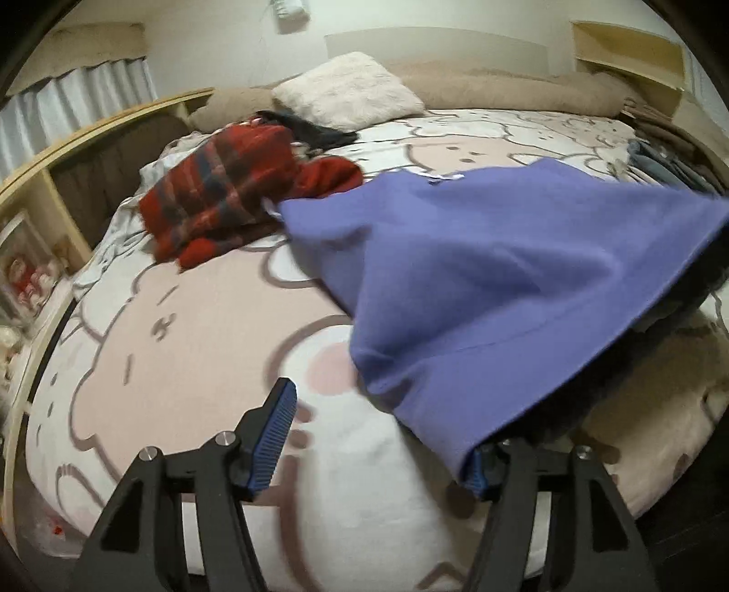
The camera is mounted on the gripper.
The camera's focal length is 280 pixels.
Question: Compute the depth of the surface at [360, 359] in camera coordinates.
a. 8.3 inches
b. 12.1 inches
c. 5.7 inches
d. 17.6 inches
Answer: c

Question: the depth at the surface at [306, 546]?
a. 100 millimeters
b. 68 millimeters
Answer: a

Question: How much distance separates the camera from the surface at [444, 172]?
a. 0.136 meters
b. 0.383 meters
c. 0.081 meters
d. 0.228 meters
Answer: b

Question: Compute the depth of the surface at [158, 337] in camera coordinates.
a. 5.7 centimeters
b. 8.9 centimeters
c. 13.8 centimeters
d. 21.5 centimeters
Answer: d

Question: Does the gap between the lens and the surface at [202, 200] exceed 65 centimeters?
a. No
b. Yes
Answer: a

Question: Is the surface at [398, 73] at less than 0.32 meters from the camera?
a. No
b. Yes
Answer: a

